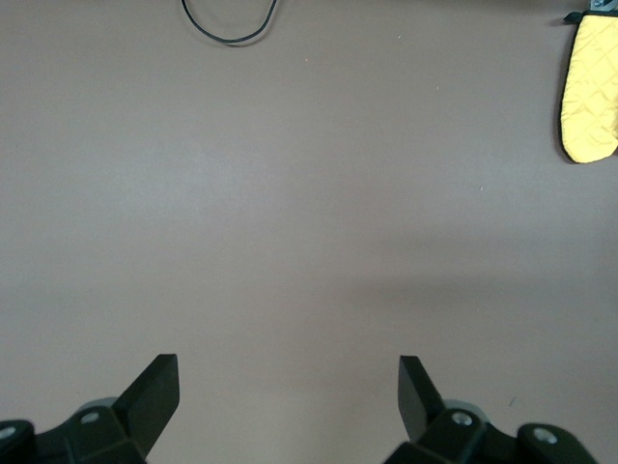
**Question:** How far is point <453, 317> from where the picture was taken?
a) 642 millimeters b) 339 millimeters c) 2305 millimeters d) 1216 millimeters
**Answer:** a

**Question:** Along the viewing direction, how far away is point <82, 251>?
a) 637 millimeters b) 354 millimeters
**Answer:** a

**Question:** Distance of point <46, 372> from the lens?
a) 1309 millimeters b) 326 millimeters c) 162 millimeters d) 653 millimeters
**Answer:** d

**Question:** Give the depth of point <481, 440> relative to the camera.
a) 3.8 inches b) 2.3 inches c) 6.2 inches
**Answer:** a

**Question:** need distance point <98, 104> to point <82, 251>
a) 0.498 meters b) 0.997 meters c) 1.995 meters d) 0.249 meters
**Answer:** d

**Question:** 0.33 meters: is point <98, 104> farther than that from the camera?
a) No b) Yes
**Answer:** b

